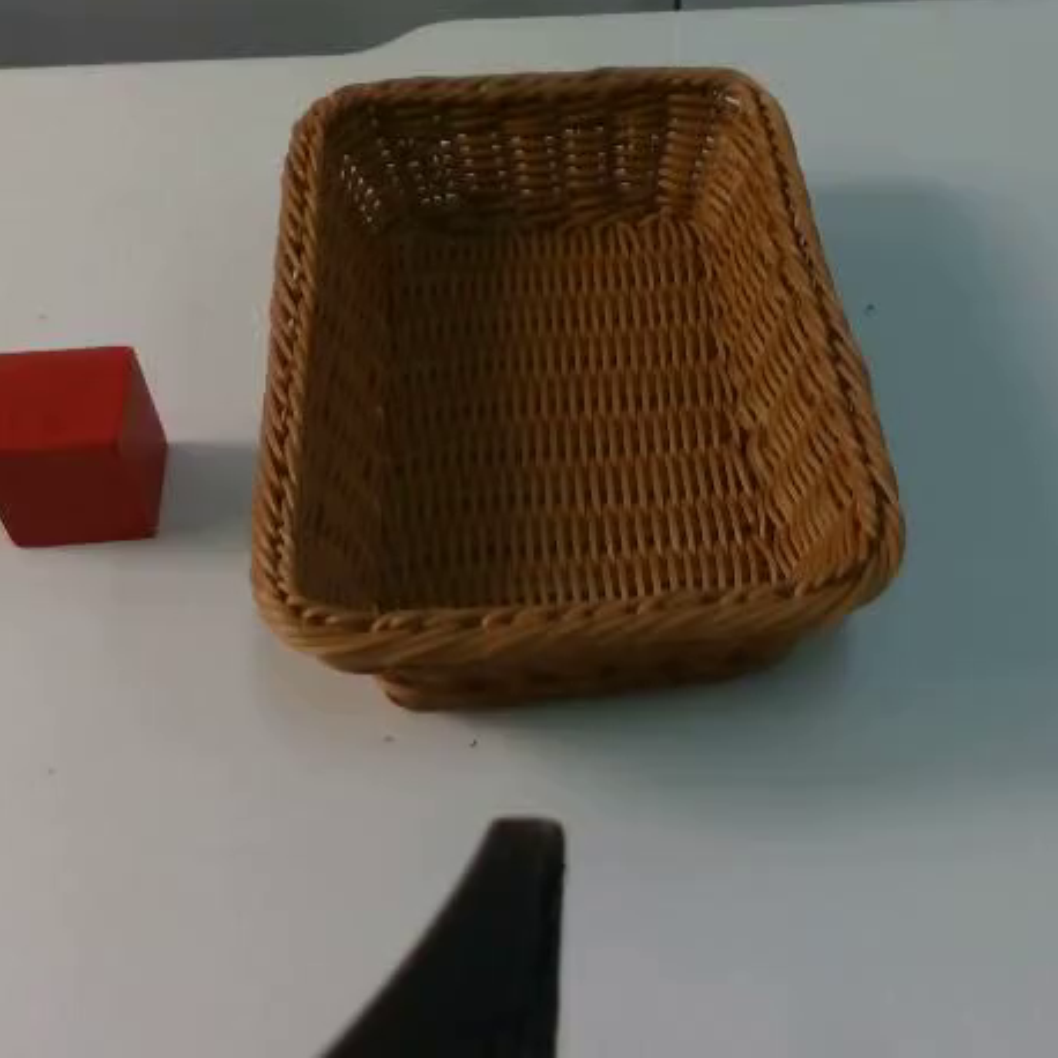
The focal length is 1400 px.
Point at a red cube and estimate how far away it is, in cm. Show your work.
Position in the image: (68, 442)
Edges: (61, 352), (74, 543)
Size in the image = √((74 - 61)² + (543 - 352)²) = 191 px
Real size ≈ 6.8 cm
Depth = focal length · real size / size in the image = 1400 · 6.8 / 191 = 49.8 cm
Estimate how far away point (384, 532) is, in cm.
50.8
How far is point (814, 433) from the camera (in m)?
0.48
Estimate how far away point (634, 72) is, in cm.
59.6
